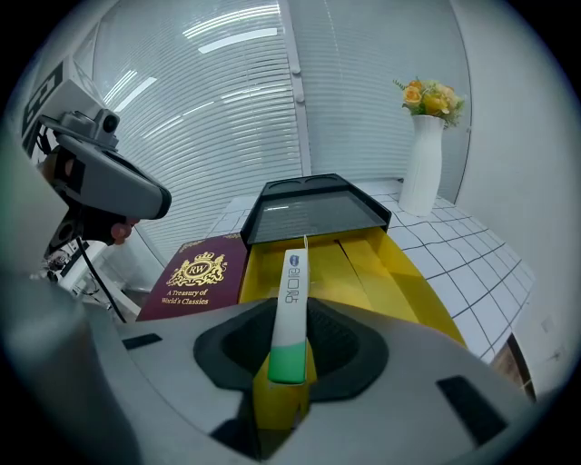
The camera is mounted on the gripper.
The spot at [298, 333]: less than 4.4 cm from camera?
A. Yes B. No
B.
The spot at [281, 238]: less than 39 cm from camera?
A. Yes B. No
A.
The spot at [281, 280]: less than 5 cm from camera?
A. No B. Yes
A.
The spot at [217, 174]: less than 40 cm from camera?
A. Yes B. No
B.
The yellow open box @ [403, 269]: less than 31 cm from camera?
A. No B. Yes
B.
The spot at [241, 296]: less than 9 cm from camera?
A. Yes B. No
B.
